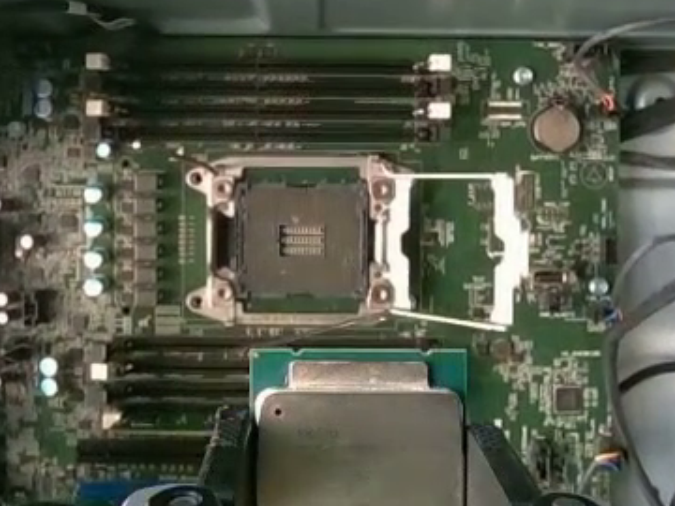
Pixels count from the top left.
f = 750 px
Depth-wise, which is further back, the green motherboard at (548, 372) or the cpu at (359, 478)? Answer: the green motherboard
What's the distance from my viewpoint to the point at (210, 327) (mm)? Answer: ~344 millimetres
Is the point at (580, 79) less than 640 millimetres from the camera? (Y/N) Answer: Y
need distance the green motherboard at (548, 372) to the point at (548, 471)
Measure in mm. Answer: ~45 millimetres
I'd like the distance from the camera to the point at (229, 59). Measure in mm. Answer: ~331 millimetres
